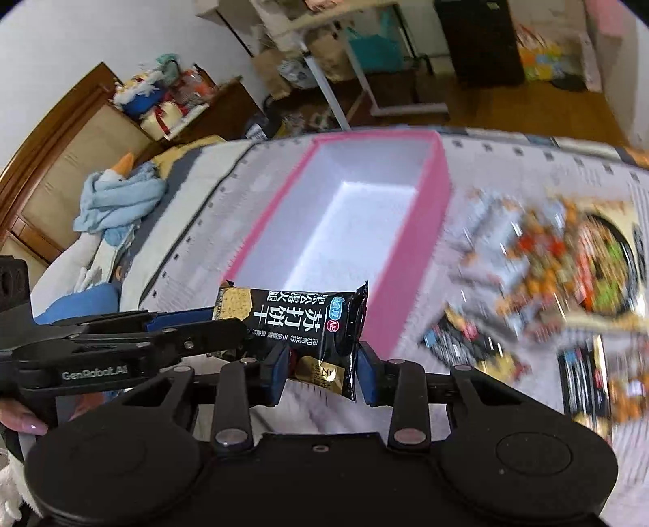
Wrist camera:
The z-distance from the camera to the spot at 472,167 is 15.8in.
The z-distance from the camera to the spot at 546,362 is 9.3in.
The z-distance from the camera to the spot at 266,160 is 27.0in.
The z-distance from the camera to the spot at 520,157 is 14.4in.
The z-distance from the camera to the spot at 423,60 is 49.2in.
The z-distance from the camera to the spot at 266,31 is 52.0in.
